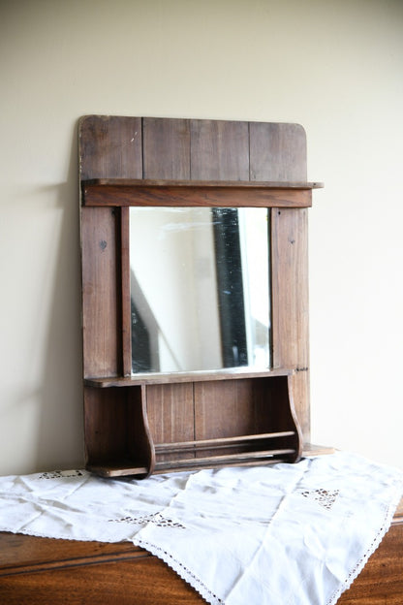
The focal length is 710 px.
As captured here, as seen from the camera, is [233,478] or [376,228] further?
[376,228]

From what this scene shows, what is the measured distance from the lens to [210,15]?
1906 mm

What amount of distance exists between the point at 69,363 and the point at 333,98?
1039 millimetres

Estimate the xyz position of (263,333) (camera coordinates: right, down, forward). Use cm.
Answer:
(17, 8, 191)

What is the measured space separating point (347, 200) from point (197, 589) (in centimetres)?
118

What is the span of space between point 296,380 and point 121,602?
0.84 m

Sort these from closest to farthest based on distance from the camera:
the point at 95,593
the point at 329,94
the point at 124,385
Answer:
1. the point at 95,593
2. the point at 124,385
3. the point at 329,94

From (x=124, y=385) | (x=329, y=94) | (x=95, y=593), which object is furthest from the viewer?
(x=329, y=94)

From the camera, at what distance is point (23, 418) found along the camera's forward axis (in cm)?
179

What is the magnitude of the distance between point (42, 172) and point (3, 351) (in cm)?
46

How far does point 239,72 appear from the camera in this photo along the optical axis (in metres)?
1.93

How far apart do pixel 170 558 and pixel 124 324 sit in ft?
2.17

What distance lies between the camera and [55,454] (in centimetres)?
181

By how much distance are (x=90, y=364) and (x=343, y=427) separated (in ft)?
2.48

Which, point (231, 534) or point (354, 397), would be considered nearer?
point (231, 534)

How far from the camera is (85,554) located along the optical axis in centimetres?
128

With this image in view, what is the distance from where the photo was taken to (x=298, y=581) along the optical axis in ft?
4.31

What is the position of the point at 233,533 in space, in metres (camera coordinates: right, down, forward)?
(0.06, 0.44, 1.34)

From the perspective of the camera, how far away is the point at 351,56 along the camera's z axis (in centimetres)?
202

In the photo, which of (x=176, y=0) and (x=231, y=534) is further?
(x=176, y=0)

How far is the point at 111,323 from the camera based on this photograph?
5.89 feet

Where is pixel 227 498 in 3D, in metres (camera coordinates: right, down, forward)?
(0.06, 0.43, 1.55)

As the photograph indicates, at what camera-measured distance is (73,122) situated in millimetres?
1798
